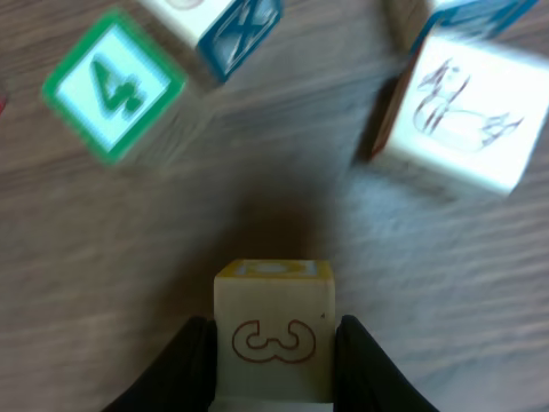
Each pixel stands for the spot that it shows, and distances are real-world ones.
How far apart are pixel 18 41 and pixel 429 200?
0.497ft

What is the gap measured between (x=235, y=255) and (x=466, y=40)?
86mm

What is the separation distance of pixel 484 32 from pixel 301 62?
53 mm

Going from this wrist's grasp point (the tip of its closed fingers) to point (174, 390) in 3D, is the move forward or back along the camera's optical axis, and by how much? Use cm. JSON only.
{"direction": "back", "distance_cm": 3.4}

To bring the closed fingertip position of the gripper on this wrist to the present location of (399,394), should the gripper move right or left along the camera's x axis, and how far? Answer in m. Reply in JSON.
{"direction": "right", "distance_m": 0.024}

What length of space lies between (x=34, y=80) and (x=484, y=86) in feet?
0.461

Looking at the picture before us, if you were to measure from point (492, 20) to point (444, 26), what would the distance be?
16 millimetres

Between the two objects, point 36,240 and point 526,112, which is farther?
point 36,240

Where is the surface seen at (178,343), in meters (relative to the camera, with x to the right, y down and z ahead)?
(-0.020, 0.028, 0.075)

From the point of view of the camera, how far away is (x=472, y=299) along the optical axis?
0.115 metres

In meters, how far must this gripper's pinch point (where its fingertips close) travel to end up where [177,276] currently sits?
0.042

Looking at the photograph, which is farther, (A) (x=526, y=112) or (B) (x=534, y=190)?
(B) (x=534, y=190)

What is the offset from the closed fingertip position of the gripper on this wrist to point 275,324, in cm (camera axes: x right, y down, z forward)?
(0.4, -0.7, -1.1)

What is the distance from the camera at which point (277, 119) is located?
4.75 inches

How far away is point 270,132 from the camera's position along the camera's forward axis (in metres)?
0.121

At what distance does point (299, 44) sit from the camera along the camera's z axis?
12.0 centimetres

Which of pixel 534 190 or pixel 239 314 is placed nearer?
pixel 239 314

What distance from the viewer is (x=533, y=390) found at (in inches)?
4.45

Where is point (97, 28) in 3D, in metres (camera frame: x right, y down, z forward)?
(-0.045, -0.046, 0.093)

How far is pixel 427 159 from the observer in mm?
88

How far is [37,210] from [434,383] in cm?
14.5

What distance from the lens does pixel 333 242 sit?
0.119 m

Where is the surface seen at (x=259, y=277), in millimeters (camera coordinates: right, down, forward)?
(-4, 17, 87)

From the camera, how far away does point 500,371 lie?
0.114 metres

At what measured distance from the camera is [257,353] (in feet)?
0.275
